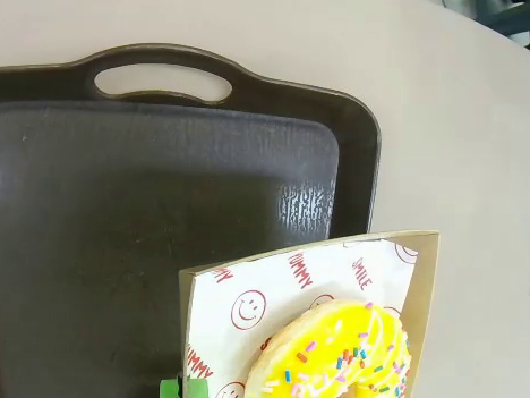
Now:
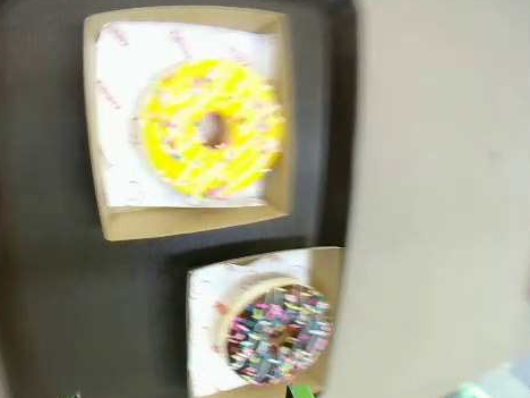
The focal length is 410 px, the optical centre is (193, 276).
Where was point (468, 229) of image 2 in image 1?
[493, 367]
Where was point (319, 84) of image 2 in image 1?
[332, 222]
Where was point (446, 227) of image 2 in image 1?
[467, 367]
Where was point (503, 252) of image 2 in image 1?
out of view
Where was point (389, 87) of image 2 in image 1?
[420, 221]
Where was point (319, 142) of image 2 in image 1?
hidden
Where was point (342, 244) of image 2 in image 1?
hidden
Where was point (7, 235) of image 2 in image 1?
out of view
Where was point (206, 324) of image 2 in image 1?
out of view
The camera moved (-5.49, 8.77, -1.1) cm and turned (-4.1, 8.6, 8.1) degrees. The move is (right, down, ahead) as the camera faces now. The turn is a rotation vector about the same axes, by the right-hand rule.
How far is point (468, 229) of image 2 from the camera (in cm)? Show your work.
In image 1: (493, 367)
Lens distortion: too large to triangulate
Depth by eye: about 43.2 cm
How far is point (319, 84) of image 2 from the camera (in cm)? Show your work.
In image 1: (332, 222)
Lens distortion: too large to triangulate
Depth by eye: about 30.5 cm
